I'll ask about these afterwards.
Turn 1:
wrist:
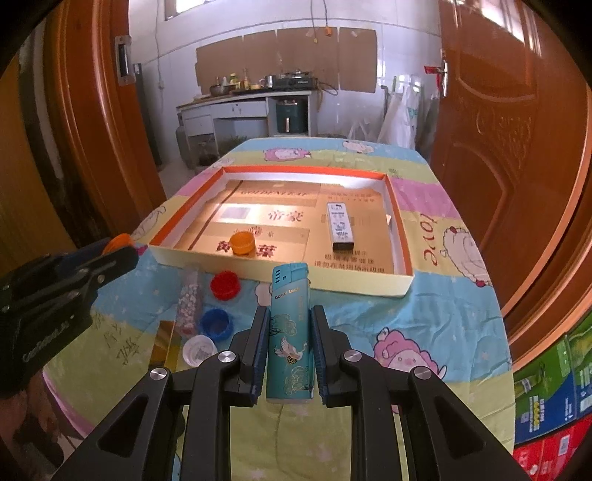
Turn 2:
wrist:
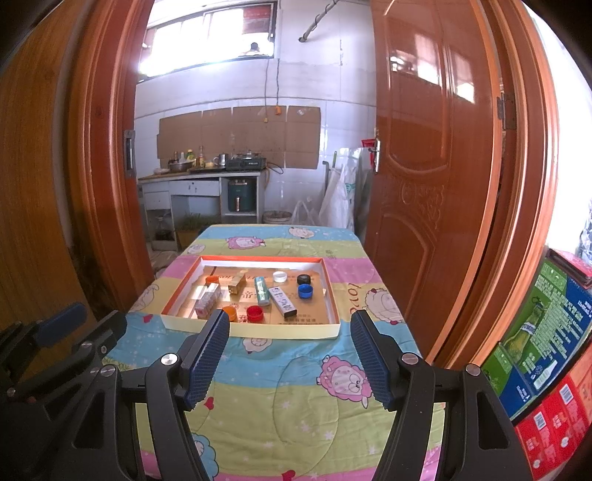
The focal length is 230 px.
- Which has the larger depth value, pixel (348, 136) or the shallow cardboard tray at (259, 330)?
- pixel (348, 136)
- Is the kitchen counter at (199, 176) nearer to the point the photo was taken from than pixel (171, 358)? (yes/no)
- no
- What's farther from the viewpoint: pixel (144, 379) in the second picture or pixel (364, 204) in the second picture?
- pixel (364, 204) in the second picture
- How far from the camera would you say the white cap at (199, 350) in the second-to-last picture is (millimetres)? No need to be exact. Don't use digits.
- one hundred seventy-one millimetres
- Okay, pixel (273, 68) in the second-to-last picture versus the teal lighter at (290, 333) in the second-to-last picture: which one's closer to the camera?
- the teal lighter at (290, 333) in the second-to-last picture
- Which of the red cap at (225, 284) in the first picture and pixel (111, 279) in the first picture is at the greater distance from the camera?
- the red cap at (225, 284) in the first picture
